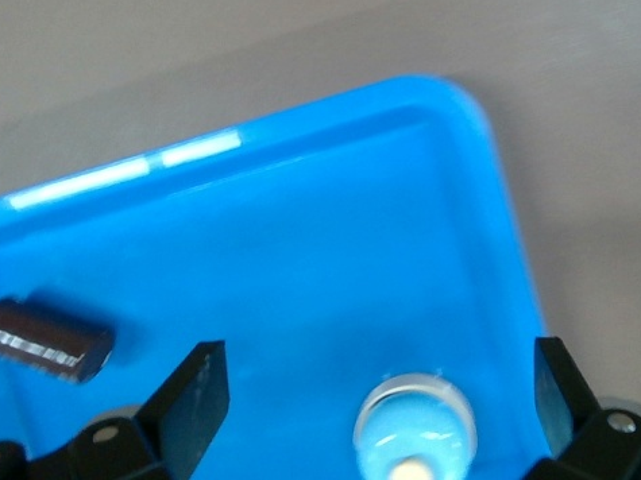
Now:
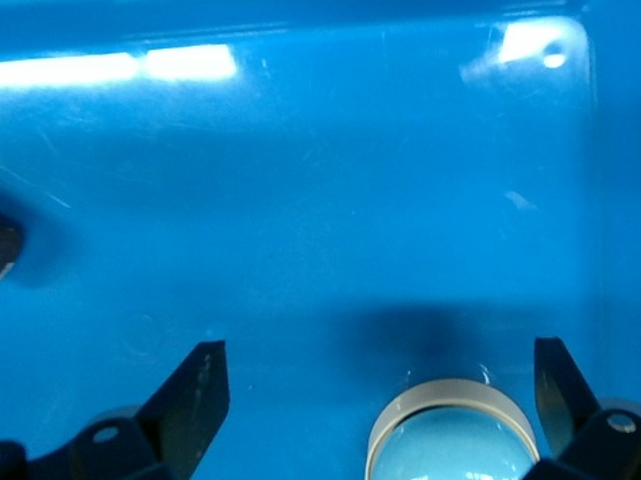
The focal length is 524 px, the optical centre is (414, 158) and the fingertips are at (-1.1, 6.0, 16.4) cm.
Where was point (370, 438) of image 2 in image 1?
[358, 423]
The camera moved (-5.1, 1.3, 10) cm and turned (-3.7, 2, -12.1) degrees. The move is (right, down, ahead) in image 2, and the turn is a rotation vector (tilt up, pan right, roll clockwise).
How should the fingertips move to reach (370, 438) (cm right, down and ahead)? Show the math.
Same point in image 1: (358, 423)
Lens distortion: small
Corrected for the turn = (358, 423) rotated by (3.7, -2, 12.1) degrees = (292, 365)
Shift in x = 292 - 370 = -78 px
Pixels from centre = 292 - 414 = -122 px
Depth = (focal length * move right - pixels from centre * move ahead) / shift = (524 * (-5.1) - (-122) * 10) / (-78) = (-2672.4 - (-1220)) / (-78) = -1452.4 / (-78) = 18.6 cm
Right of the camera: about -1.6 cm
Down from the camera: about 10.1 cm
Offset = (right, down, depth) - fingertips = (-1.6, 10.1, 18.6) - (-1.1, 6.0, 16.4) = (-0.5, 4.1, 2.2) cm
Between the fingers? no
